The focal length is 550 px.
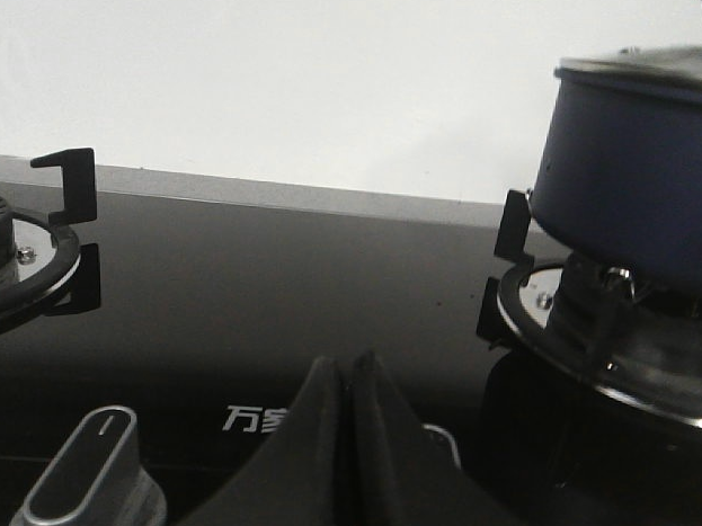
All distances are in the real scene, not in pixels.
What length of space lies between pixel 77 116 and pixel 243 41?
0.584 feet

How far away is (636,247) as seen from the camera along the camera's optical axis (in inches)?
10.25

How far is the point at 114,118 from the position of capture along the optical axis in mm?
537

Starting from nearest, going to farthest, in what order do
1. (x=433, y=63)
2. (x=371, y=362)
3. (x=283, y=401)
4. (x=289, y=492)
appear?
(x=289, y=492) < (x=371, y=362) < (x=283, y=401) < (x=433, y=63)

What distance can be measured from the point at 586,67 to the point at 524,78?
0.29 m

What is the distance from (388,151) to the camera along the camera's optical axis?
0.56 metres

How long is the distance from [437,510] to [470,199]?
542 millimetres

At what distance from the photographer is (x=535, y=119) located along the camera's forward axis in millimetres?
555

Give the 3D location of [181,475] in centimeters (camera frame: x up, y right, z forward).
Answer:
(-7.9, -6.3, 21.0)

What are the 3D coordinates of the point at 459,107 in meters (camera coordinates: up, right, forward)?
(0.154, 0.107, 0.547)

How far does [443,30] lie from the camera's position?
51.7 centimetres

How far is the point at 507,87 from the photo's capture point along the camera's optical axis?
0.54 metres

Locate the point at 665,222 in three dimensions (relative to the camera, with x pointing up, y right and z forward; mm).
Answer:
(18, 140, 250)

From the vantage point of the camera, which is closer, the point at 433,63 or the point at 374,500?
the point at 374,500

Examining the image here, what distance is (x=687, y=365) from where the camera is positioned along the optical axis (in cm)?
28.7

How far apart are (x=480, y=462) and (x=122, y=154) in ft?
1.52

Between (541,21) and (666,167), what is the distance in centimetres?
33.3

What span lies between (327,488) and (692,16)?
2.020ft

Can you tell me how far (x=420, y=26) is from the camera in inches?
20.28

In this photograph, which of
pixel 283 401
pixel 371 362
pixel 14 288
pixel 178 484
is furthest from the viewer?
pixel 14 288

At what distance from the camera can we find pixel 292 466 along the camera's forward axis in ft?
0.25

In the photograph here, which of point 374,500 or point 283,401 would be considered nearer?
point 374,500

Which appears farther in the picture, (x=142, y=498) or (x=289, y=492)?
(x=142, y=498)
